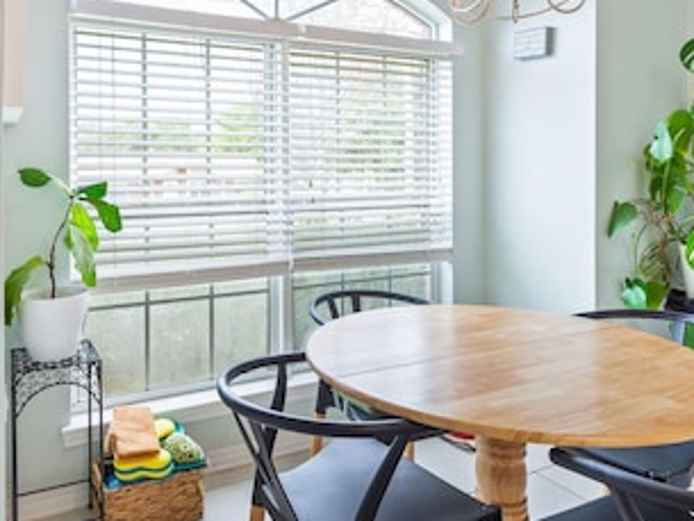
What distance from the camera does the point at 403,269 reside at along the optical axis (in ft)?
11.2

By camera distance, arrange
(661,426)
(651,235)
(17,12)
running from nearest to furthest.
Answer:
(661,426) → (17,12) → (651,235)

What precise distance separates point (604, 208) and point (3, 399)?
8.69 ft

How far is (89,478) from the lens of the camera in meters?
2.47

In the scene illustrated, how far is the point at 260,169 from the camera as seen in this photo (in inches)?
109

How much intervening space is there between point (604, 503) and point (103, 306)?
1941mm

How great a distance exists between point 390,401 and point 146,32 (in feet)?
6.14

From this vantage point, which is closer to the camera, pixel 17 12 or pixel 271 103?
pixel 17 12

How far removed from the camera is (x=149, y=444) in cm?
232

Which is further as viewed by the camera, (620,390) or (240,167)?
(240,167)

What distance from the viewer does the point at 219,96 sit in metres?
2.64

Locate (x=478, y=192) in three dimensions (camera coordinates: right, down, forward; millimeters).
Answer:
(719, -404, 3541)

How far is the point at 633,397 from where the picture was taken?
1508 millimetres

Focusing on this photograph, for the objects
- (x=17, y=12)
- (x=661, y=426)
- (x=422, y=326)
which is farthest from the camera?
(x=422, y=326)

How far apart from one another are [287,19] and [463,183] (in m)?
1.32

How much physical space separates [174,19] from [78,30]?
39cm

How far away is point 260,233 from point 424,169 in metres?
1.04

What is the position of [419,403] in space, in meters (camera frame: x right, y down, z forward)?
(0.15, 0.30, 1.41)

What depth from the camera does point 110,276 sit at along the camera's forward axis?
2.41 m

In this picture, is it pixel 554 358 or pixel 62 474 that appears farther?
pixel 62 474

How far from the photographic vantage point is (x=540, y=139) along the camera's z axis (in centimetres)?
323

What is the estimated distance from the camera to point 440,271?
3.54 meters

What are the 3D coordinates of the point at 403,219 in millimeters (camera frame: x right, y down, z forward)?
(280, -233, 3283)
